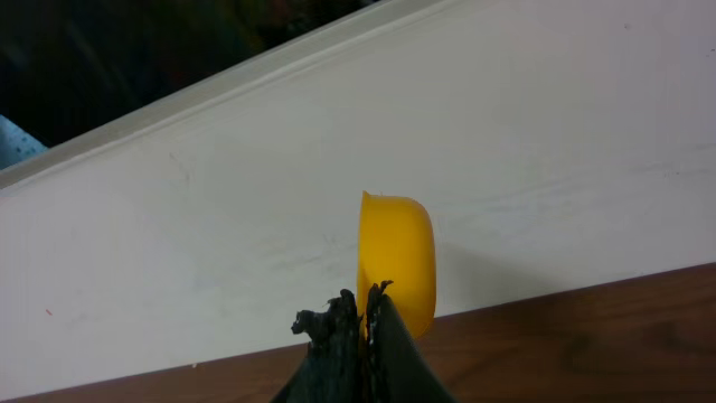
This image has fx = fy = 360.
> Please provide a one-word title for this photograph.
Gripper
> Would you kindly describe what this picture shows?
A dark gripper points towards a smooth yellow object on a brown wood-like surface, with a plain white panel behind it.
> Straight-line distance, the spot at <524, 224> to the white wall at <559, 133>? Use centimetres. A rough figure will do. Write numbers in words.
Eleven centimetres
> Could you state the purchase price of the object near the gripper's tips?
The photo cannot show its price.
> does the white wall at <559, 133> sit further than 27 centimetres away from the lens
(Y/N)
Y
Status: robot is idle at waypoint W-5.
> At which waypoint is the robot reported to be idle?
Waypoint W-5
